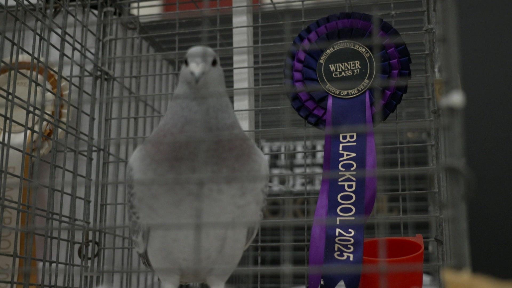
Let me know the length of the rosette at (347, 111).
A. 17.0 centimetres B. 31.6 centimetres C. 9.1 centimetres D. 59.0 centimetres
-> B.
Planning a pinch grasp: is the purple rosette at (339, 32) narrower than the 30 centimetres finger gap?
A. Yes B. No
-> A.
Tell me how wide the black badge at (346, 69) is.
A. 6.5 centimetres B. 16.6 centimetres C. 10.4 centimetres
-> A.
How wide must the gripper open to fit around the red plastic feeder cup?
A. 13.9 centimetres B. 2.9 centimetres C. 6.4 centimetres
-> C.
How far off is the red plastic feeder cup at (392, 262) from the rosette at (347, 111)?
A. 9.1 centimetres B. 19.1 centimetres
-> B.
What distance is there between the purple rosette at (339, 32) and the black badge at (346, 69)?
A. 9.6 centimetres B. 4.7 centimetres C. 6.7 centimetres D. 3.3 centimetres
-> B.
